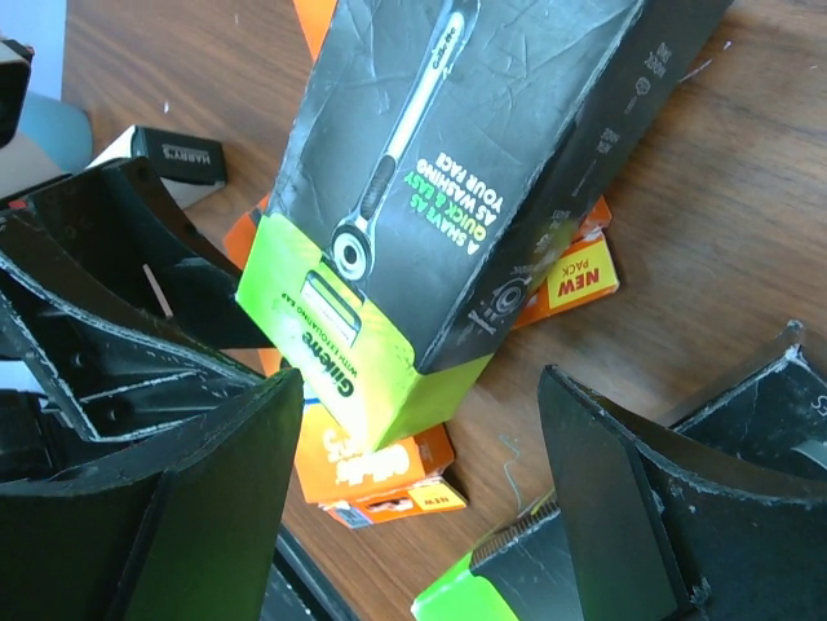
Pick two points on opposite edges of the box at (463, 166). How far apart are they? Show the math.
True span: about 10.8 cm
Endpoints: (315, 66), (570, 239)
Span in pixels = sqrt((570 - 315)^2 + (239 - 66)^2) = 308 px
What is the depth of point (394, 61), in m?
0.158
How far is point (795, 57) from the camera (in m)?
0.157
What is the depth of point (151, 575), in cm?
6.8
